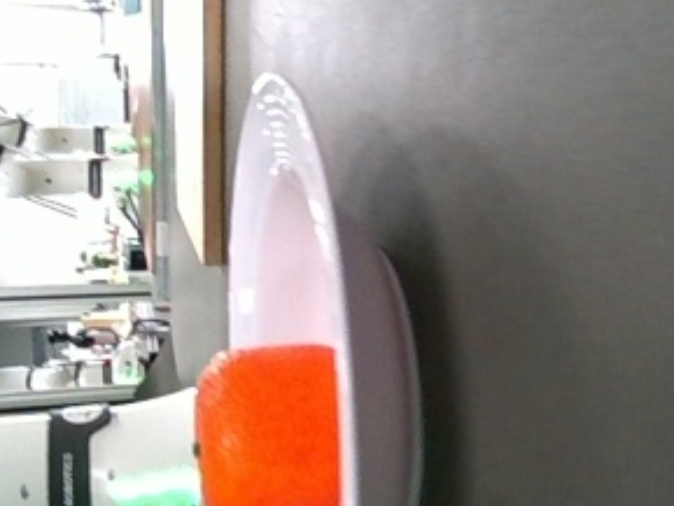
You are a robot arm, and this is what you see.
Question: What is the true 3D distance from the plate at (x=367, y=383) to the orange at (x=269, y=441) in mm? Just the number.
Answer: 52

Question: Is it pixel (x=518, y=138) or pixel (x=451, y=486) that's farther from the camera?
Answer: pixel (x=451, y=486)

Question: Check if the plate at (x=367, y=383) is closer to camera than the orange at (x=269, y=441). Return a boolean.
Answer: True

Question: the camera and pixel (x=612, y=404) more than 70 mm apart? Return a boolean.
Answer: True

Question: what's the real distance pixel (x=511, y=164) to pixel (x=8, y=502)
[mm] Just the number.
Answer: 757

